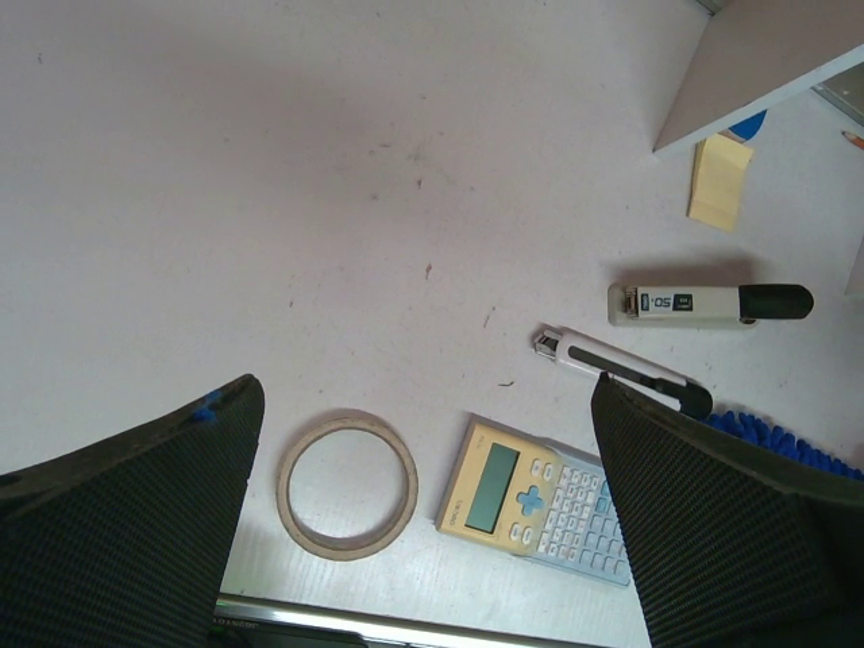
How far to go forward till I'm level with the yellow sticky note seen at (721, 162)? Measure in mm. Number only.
312

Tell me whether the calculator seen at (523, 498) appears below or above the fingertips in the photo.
below

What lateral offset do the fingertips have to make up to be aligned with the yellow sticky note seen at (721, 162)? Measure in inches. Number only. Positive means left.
-9.9

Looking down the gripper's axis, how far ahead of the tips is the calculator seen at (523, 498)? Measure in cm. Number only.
6.1

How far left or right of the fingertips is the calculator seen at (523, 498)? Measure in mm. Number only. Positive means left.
-66

